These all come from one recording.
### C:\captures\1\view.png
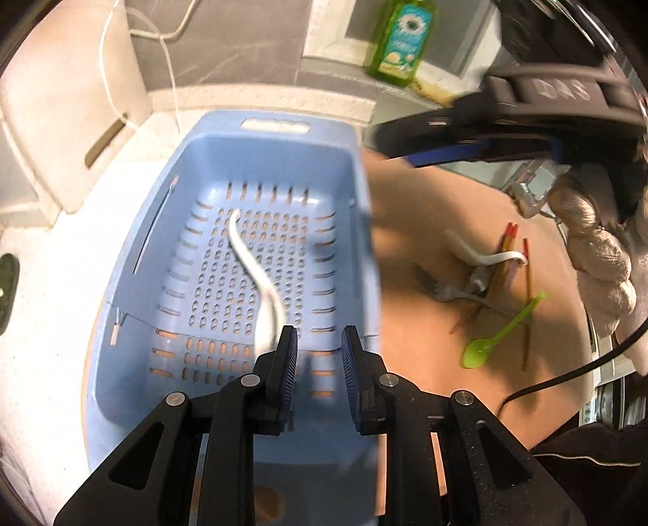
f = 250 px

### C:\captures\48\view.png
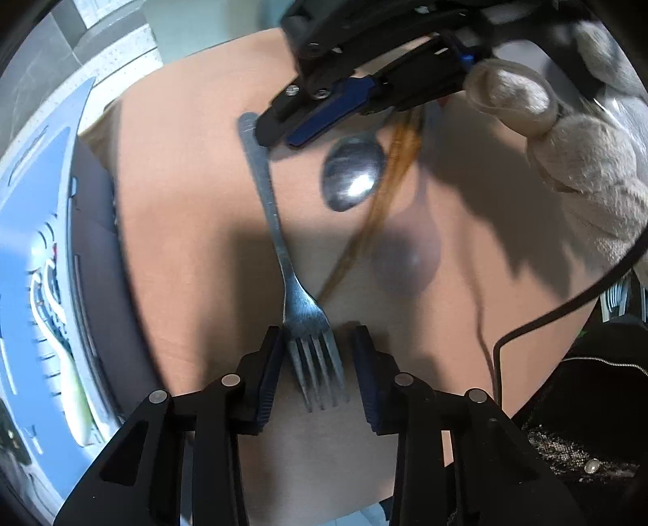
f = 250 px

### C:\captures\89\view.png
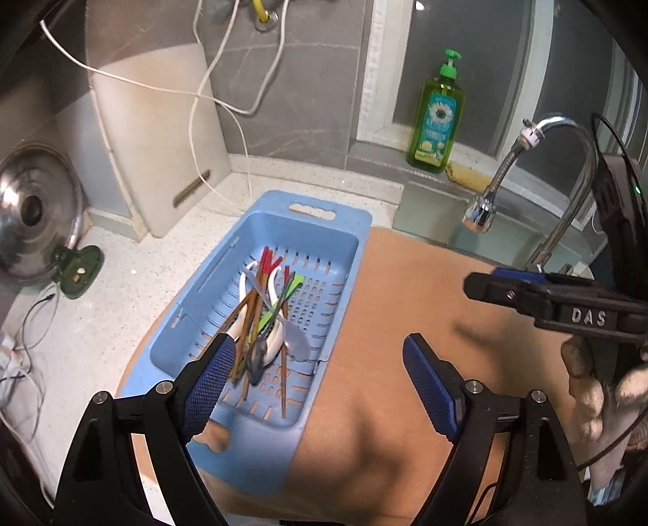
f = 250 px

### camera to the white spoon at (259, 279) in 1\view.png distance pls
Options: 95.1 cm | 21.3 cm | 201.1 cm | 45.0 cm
21.3 cm

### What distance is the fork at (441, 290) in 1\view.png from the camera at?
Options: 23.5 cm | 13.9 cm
23.5 cm

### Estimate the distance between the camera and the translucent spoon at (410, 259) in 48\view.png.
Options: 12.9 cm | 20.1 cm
12.9 cm

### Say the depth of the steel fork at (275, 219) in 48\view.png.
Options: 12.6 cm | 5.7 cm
12.6 cm

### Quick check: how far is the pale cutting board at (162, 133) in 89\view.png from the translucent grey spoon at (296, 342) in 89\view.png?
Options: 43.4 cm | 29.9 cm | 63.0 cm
43.4 cm

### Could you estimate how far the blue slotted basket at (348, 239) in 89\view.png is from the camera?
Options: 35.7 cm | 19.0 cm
35.7 cm

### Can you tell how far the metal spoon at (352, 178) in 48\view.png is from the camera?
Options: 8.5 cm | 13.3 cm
13.3 cm

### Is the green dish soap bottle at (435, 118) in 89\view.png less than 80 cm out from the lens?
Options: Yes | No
Yes

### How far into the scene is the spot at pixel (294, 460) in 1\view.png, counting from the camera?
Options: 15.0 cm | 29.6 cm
15.0 cm

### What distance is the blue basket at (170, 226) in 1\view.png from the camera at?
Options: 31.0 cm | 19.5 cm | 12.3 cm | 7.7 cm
19.5 cm

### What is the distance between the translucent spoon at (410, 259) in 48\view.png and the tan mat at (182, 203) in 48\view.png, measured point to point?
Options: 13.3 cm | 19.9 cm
13.3 cm

